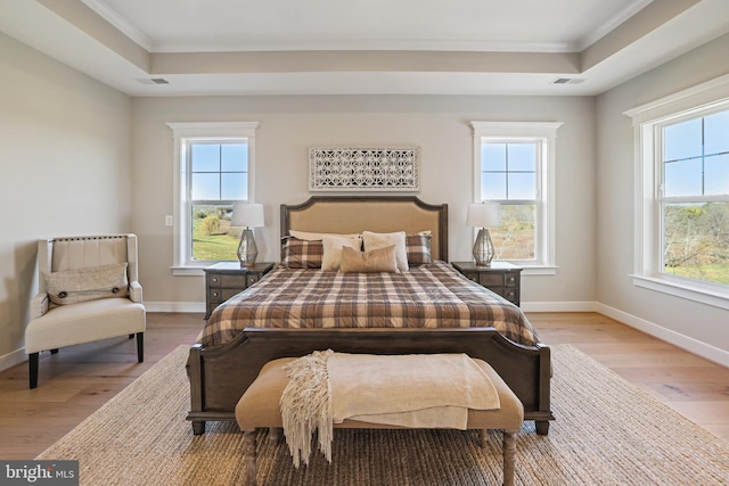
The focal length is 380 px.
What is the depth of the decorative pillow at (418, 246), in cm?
385.4
